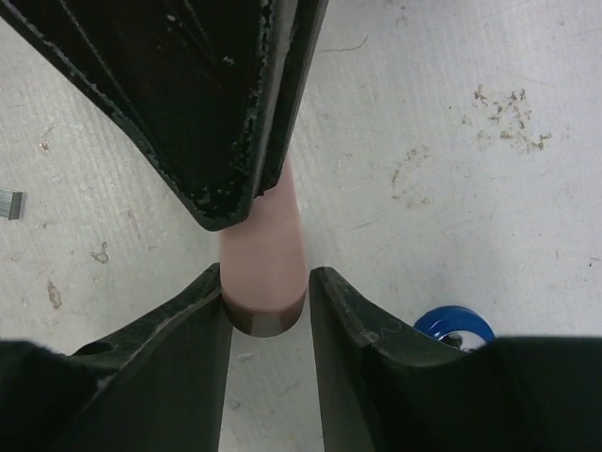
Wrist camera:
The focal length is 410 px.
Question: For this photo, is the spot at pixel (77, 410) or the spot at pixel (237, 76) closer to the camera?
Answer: The spot at pixel (77, 410).

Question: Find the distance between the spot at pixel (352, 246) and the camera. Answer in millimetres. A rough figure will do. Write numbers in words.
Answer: One hundred sixty-five millimetres.

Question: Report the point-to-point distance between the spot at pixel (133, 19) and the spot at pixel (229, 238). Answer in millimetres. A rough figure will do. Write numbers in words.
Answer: Fifty-seven millimetres.

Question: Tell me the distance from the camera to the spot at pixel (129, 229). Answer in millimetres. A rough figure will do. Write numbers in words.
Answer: One hundred fifty-one millimetres.

